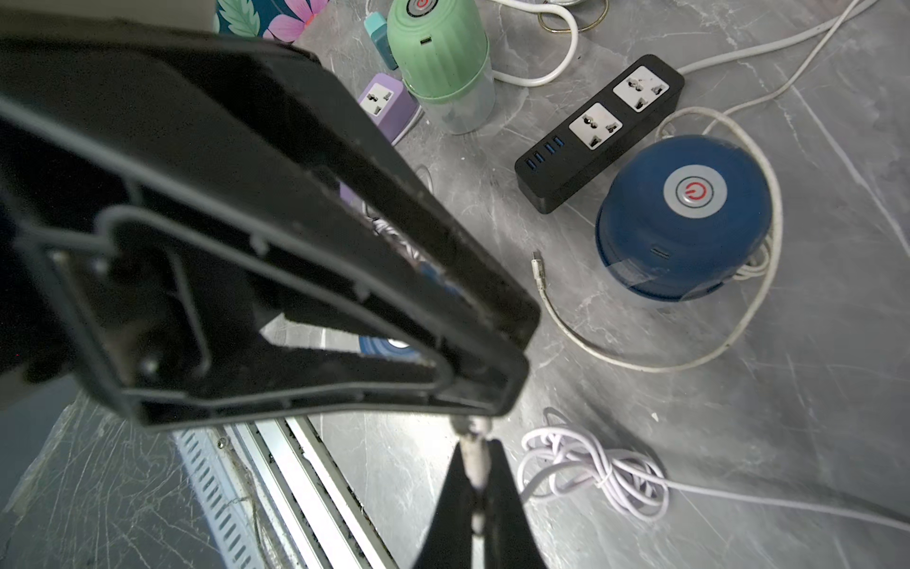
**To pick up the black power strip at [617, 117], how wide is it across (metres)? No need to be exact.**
0.06 metres

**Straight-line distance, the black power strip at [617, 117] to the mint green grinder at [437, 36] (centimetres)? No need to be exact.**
17 centimetres

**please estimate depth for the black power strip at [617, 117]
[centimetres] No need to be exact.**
28 centimetres

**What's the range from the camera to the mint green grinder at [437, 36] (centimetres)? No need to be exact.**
26 centimetres

